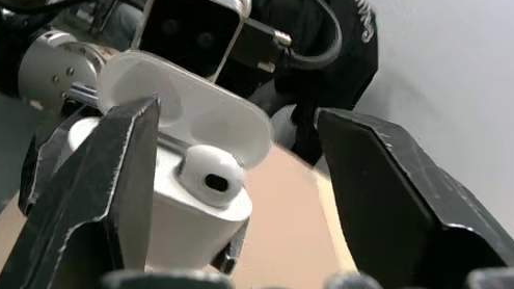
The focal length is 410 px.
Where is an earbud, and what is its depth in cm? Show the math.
Location: (217, 167)
Endpoints: (181, 164), (241, 187)
Span in the image = sqrt((241 - 181)^2 + (187 - 164)^2) = 64 px
True span: about 2.2 cm
Depth = focal length * true span / span in the image = 410 * 2.2 / 64 = 14.1 cm
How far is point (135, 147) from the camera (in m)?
0.073
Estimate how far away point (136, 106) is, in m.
0.088
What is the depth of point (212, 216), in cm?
13.6
